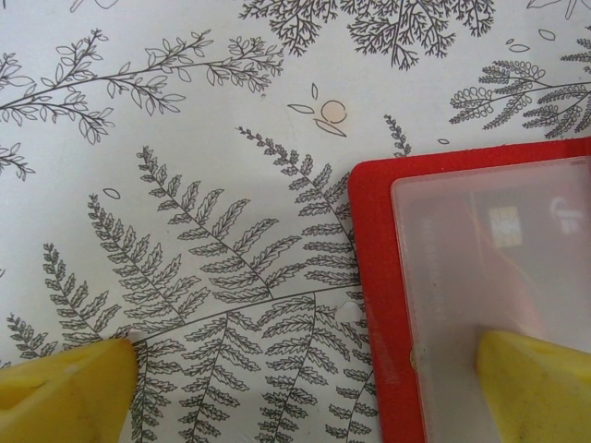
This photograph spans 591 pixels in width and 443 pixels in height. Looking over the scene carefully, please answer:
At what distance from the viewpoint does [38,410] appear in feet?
0.203

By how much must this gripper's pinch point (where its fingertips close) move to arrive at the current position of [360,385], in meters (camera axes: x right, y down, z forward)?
(0.015, 0.010, 0.004)

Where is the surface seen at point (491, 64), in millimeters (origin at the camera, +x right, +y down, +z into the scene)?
(59, -49, 110)

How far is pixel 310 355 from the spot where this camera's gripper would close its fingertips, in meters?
0.005

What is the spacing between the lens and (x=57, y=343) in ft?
0.317

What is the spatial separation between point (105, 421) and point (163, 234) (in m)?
0.047

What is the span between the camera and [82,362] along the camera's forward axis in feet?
0.252

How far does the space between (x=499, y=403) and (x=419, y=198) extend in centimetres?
5.4

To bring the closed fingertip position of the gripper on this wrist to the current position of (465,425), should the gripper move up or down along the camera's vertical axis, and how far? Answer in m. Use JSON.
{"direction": "down", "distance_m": 0.019}

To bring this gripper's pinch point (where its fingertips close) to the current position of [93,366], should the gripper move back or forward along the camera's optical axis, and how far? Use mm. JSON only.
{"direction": "back", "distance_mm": 17}

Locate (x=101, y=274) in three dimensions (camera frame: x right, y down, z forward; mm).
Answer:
(-55, 15, 99)

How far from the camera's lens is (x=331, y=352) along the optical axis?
0.098m

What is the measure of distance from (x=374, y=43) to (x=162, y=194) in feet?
0.255

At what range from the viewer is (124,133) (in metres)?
0.104

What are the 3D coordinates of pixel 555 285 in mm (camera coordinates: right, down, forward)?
(73, 18, 101)

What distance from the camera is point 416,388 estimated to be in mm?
94

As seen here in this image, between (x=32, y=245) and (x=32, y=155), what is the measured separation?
2.6 centimetres

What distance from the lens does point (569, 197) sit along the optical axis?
4.10 inches

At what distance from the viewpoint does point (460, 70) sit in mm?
109

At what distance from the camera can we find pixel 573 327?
100 millimetres

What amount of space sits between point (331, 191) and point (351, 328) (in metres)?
0.039
